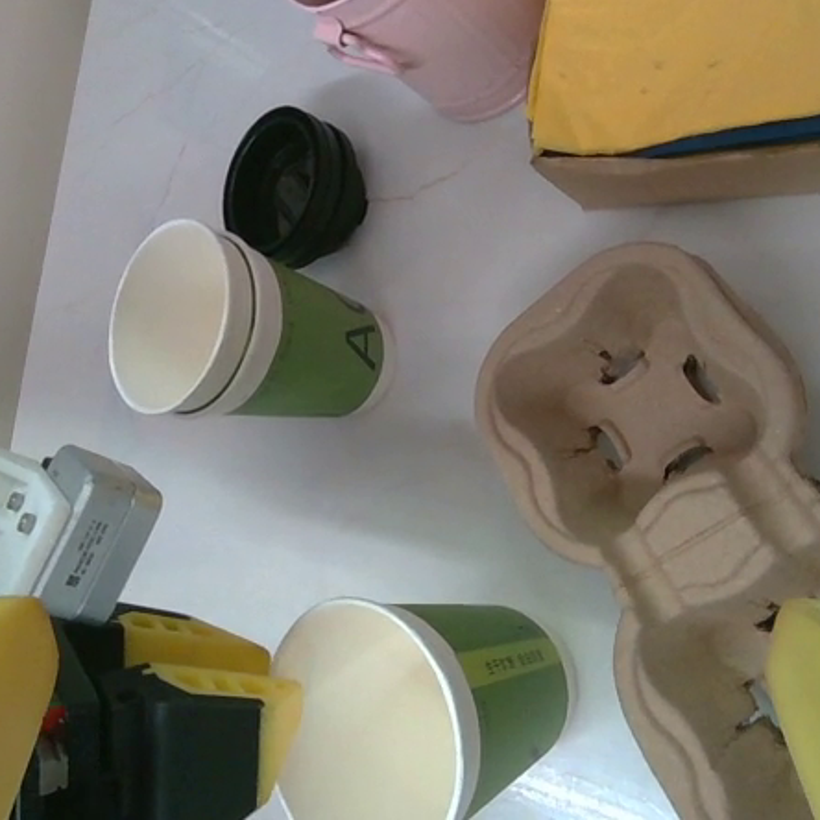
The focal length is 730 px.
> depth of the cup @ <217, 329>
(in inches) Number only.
11.8
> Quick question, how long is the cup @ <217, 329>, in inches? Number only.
5.2
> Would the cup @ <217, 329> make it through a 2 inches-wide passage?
no
